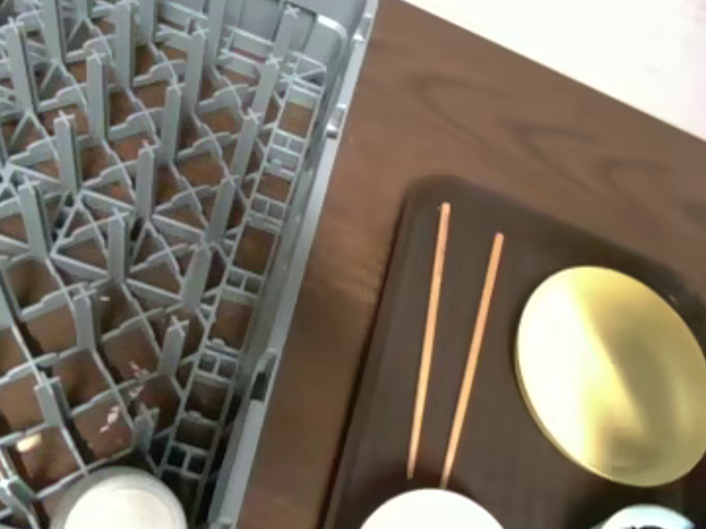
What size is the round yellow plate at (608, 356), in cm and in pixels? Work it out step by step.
Actual size ≈ 18.5 cm
Edges: (551, 276), (676, 476)
Size in pixels = sqrt((676 - 551)^2 + (476 - 276)^2) = 236 px
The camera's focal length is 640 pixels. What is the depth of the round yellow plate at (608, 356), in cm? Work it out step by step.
Distance = focal length * actual size / size in pixels = 640 * 18.5 / 236 = 50.2 cm
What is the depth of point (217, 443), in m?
0.412
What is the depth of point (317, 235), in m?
0.510
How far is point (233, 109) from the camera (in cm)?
51.4
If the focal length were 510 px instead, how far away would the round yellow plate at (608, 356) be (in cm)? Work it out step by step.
Distance = focal length * actual size / size in pixels = 510 * 18.5 / 236 = 40.0 cm
